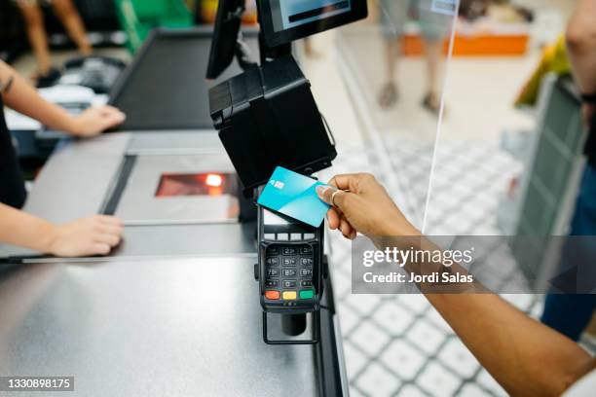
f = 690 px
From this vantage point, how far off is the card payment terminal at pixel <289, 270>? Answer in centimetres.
The camera is 82.8 cm from the card payment terminal at pixel <289, 270>.
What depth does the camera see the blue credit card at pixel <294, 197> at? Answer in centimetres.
That's 84.4 cm.
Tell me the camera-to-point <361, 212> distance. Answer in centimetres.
87.0 cm.
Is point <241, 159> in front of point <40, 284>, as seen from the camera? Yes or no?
yes
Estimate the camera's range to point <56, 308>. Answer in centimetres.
That's 96.8 cm.
